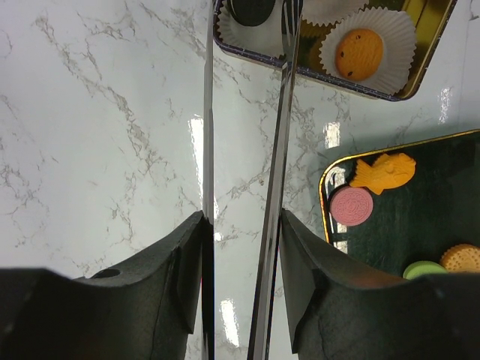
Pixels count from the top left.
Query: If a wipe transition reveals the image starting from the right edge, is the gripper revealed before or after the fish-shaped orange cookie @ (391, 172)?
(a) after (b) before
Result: (a) after
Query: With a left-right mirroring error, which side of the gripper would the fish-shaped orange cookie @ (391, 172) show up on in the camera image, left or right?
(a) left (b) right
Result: (a) left
